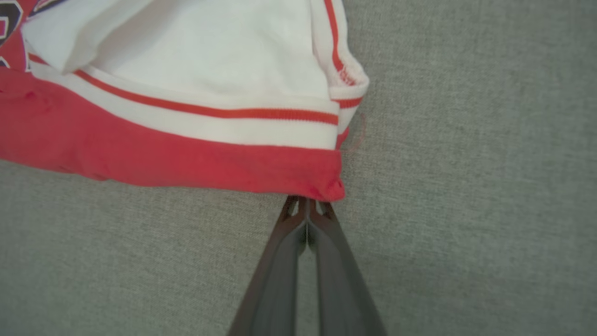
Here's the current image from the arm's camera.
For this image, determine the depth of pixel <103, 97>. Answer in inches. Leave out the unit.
4.2
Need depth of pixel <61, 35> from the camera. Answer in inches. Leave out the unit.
3.6
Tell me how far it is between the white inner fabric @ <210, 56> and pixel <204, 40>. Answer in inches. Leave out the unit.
0.4
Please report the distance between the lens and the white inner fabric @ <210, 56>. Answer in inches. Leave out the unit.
3.9
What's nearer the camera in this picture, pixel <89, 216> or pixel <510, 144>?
pixel <510, 144>
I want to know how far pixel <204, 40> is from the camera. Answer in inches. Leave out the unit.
4.0
